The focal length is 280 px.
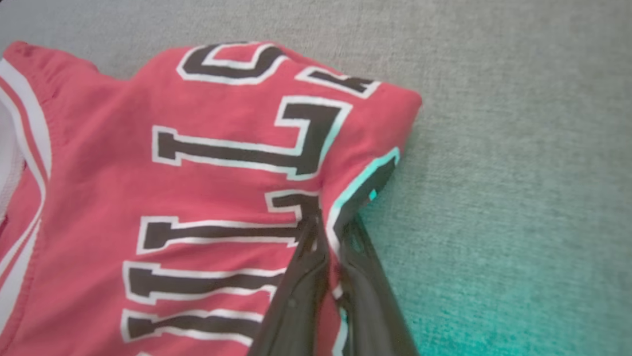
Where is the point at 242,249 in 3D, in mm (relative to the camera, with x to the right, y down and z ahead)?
(-24, 23, 91)

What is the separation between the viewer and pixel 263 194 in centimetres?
9.1

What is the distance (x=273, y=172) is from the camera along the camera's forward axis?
8.8 centimetres

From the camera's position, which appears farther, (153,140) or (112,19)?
(112,19)

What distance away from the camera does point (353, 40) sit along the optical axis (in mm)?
130

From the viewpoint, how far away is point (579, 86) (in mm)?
94

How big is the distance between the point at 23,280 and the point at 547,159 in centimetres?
19.4

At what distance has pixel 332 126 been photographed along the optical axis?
0.269ft

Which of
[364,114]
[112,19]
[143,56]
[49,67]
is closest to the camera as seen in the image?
[364,114]

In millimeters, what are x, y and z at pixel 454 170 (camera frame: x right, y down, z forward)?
(47, -3, 95)

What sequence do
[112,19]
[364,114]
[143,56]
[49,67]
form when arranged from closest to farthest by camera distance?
[364,114] < [49,67] < [143,56] < [112,19]

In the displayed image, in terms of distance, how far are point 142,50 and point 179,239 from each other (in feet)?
0.479

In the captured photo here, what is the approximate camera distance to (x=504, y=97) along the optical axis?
10.0 centimetres

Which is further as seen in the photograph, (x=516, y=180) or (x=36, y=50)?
(x=36, y=50)

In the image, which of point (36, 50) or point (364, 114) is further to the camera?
point (36, 50)

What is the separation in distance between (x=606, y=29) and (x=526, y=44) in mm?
30

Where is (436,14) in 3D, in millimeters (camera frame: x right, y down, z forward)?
(53, -72, 124)

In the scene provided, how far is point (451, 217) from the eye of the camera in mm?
89

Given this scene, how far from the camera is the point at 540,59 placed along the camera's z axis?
10.2 centimetres

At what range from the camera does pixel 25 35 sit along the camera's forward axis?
0.263 meters

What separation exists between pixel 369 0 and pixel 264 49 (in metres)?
0.077

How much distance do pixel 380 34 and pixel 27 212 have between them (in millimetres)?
176
